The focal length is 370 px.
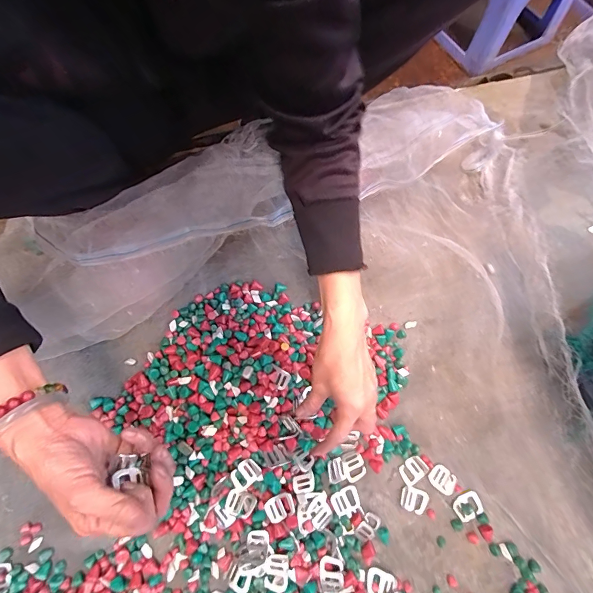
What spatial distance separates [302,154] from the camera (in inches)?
13.28

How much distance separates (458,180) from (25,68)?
559 mm

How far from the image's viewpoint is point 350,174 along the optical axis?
34.2cm

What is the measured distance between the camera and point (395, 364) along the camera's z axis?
489 mm

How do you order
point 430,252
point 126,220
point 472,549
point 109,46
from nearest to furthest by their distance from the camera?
point 109,46
point 126,220
point 472,549
point 430,252

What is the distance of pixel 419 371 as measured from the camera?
0.49 m

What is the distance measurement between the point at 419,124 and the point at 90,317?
18.20 inches

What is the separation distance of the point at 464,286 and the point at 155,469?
0.44 m

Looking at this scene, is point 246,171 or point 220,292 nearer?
point 246,171

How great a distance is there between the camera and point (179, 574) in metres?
0.41

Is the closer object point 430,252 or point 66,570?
point 66,570

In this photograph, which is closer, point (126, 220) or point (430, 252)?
point (126, 220)

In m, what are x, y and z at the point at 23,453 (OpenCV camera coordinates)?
(-0.202, 0.116, 0.272)

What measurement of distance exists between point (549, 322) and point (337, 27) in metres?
0.41

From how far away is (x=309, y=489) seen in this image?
1.397ft

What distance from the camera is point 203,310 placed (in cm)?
49.6

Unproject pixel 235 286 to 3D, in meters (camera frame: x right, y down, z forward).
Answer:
(-0.084, -0.014, 0.507)

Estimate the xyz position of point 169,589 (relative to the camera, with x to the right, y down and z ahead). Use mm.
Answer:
(-139, 320, 400)

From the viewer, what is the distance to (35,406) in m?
0.29

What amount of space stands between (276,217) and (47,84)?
266 mm

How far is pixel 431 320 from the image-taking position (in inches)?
20.12

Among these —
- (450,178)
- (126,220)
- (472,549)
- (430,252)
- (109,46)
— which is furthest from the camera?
(450,178)

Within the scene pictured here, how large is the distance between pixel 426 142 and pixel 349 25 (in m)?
0.25
